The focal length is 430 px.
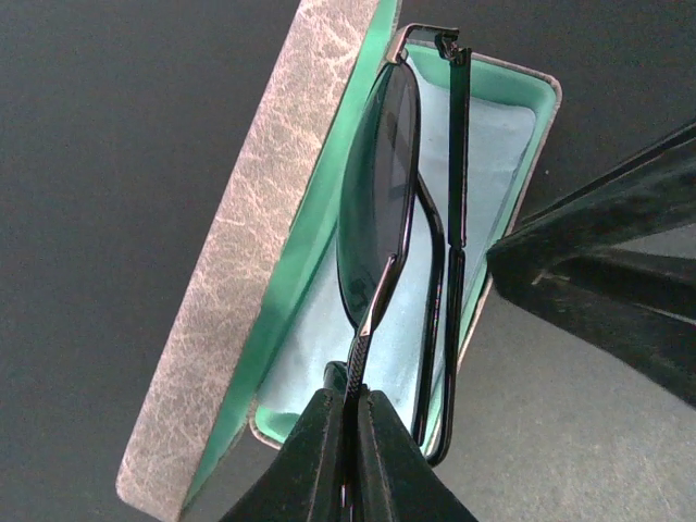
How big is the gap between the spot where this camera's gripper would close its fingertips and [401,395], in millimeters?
70

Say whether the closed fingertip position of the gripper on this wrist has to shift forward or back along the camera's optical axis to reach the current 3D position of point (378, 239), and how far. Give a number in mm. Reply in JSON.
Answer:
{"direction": "forward", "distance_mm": 19}

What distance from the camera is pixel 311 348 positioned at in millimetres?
161

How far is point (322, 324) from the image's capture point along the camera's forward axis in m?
0.16

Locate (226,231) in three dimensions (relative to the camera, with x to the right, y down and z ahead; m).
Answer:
(-0.027, -0.007, 0.094)

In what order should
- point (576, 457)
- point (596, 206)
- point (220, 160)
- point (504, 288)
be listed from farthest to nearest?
1. point (220, 160)
2. point (576, 457)
3. point (504, 288)
4. point (596, 206)

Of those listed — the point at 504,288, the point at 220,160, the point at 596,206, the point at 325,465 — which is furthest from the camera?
the point at 220,160

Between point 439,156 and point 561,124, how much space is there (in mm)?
50

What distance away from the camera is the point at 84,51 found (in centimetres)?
20.0

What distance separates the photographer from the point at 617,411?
157mm

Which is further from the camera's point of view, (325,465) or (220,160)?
(220,160)

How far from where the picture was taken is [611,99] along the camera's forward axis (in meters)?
0.17

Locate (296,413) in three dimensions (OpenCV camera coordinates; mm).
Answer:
(-20, 57, 162)

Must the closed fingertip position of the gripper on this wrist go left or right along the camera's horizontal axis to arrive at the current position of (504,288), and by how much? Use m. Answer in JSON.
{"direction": "right", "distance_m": 0.042}

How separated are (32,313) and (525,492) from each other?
0.22 metres

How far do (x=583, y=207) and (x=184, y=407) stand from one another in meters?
0.09

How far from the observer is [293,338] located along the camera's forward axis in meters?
0.16

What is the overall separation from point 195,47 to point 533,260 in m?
0.17

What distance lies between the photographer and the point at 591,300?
101mm

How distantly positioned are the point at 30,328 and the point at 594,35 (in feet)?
0.89

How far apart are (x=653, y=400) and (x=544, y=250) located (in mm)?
101

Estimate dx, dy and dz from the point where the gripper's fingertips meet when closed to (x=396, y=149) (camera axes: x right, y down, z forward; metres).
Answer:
(0.012, -0.063, 0.016)

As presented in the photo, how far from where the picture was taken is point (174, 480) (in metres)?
0.09

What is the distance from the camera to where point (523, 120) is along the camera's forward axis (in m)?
0.16

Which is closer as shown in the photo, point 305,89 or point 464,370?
point 305,89

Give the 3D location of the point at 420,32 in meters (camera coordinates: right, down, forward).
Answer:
(0.028, -0.090, 0.165)

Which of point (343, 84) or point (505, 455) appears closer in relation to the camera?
point (343, 84)
